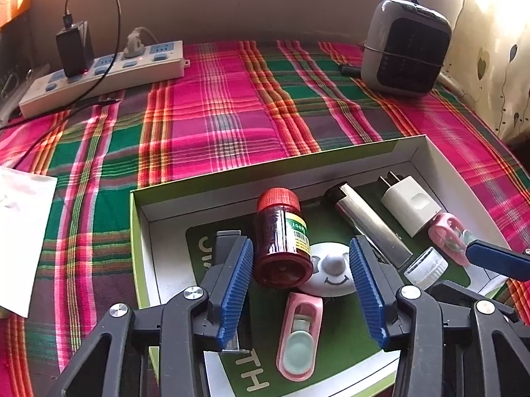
(1) Looking at a transparency of this image from its reverse side, is the power strip to the left or right?
Solution: right
(2) Imagine looking back at the camera from the far side of the scene. Would the power strip be on your left or right compared to the red-capped jar?
Solution: right
(3) Would a camera move just long enough to touch the red cap near (277, 195) be too short to touch the power strip?
Solution: yes
(4) If your eyes travel down the frame, which of the red cap near (277, 195) or the power strip is the final one they meet?
Solution: the red cap
(5) Would the red-capped jar need a longer hook than the power strip to pull it in to the camera?
Solution: no
(6) Scanning the photo bottom row first and moving up, which gets encountered later, the red cap near (277, 195) or the red-capped jar?
Solution: the red cap
